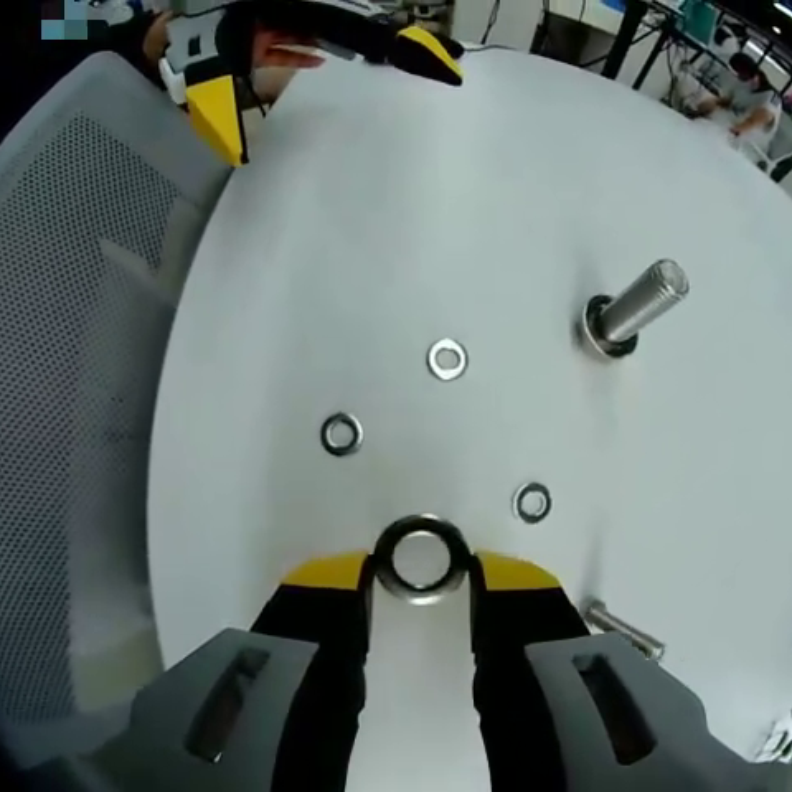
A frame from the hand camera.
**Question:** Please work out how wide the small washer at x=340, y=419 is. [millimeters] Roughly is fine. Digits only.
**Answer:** 19

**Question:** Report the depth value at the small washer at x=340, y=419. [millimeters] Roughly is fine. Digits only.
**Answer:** 157

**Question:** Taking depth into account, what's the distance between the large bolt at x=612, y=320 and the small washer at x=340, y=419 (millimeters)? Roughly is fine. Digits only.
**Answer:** 137

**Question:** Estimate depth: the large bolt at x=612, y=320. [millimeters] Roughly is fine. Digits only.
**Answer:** 144

